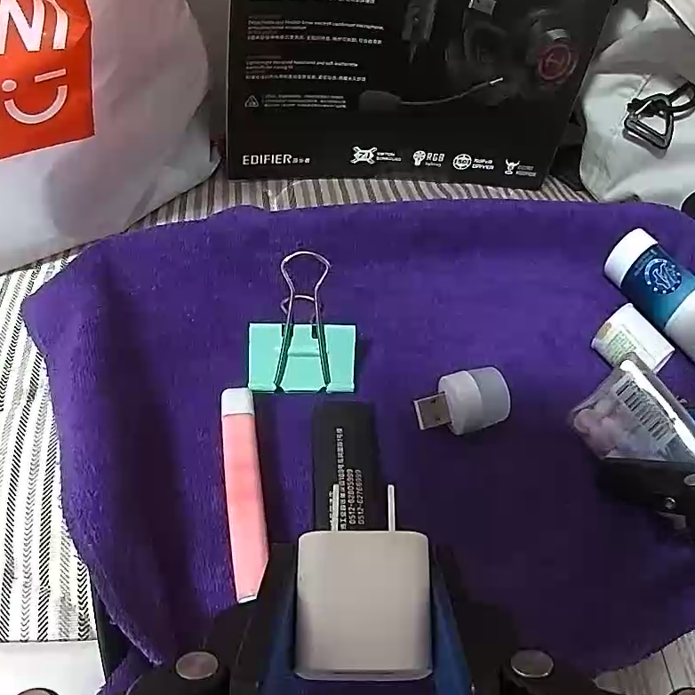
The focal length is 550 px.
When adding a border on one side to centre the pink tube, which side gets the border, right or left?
Left.
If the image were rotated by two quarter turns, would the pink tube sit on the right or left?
Right.
